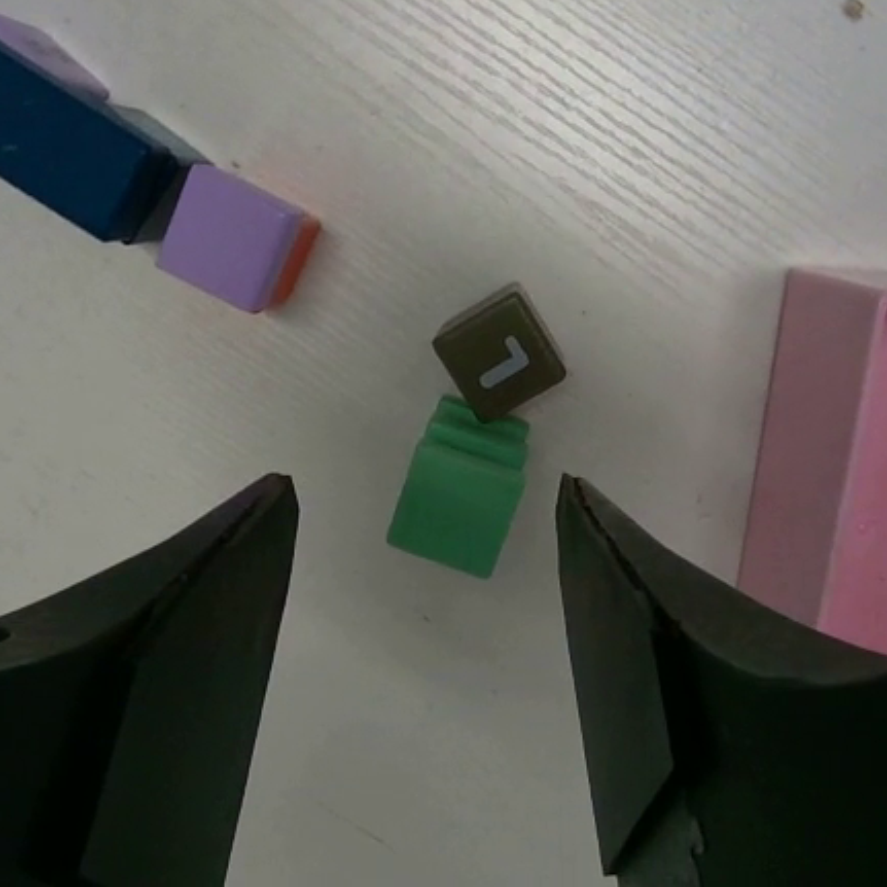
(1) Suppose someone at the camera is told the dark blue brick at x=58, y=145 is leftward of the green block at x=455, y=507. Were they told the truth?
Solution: yes
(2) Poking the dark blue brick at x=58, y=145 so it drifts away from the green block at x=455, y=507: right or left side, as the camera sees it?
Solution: right
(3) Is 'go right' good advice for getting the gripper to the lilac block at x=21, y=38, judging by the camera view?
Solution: no
